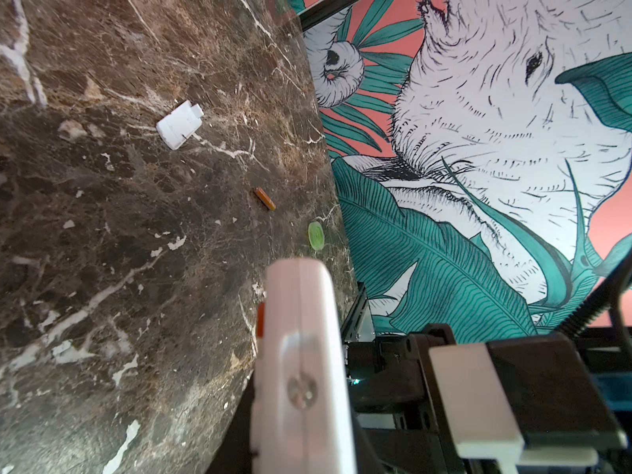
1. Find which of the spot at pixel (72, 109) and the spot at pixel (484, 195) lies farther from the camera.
the spot at pixel (484, 195)
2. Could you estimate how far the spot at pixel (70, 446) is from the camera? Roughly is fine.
14 centimetres
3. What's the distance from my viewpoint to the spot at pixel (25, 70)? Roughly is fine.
14 centimetres
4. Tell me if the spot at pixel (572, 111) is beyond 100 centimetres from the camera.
no
